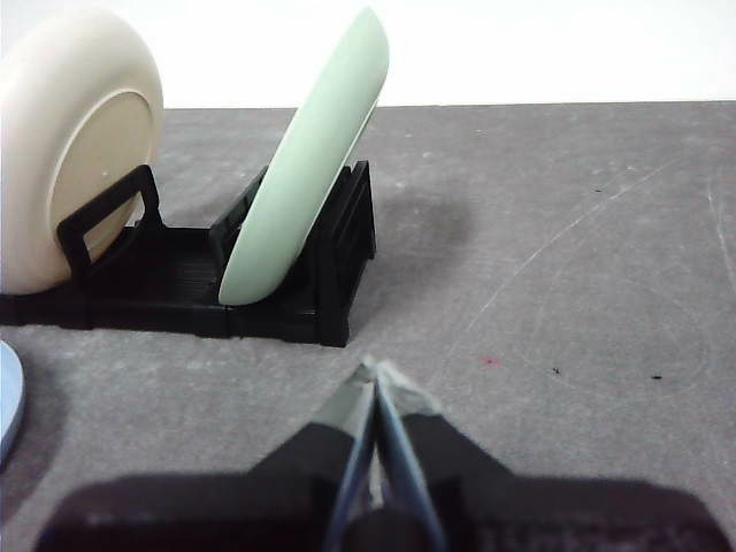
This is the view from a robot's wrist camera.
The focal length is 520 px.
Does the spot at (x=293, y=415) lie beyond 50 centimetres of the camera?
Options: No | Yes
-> No
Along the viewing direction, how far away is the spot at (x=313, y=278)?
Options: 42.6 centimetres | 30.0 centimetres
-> 30.0 centimetres
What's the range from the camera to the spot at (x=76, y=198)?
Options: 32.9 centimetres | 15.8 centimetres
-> 32.9 centimetres
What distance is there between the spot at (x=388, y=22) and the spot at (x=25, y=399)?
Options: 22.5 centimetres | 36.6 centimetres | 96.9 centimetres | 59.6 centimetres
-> 59.6 centimetres
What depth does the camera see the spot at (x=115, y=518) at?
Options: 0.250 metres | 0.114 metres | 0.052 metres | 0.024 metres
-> 0.052 metres
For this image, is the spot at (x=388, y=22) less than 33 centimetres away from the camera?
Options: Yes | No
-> No
